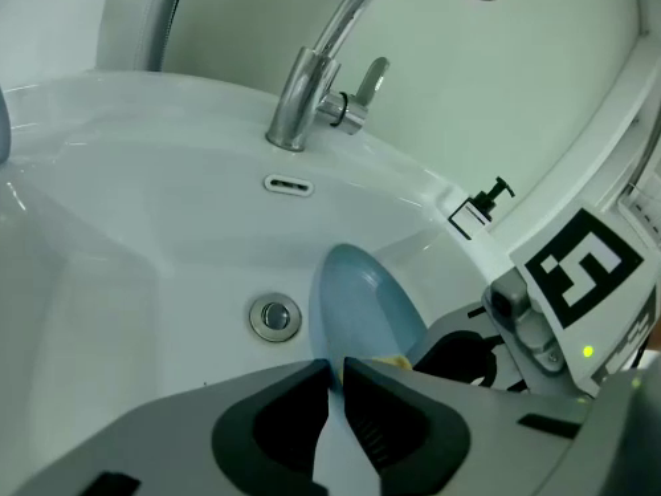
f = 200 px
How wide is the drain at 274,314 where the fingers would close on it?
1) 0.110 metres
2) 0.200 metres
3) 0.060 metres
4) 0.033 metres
3

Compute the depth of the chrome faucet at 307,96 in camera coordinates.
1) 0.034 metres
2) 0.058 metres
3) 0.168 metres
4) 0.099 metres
3

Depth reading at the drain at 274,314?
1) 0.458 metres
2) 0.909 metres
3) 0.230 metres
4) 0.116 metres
3

